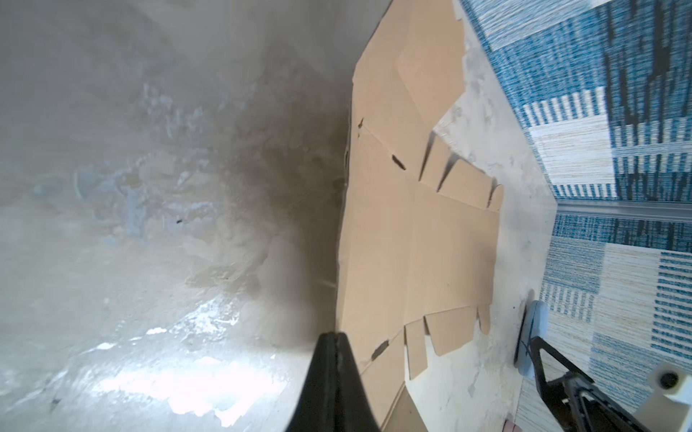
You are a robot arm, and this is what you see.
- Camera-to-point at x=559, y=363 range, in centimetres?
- 34.3 centimeters
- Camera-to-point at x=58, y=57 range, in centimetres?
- 11.2 centimeters
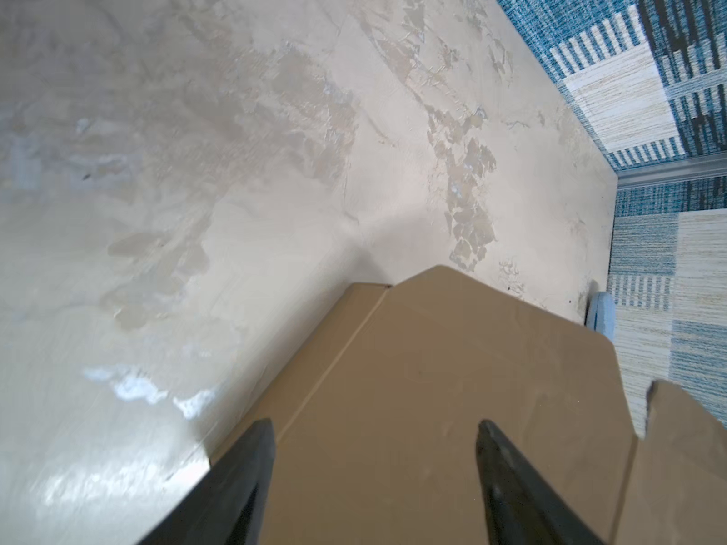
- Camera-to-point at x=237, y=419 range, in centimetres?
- 21.2 centimeters
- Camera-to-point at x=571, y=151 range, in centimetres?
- 51.5 centimeters
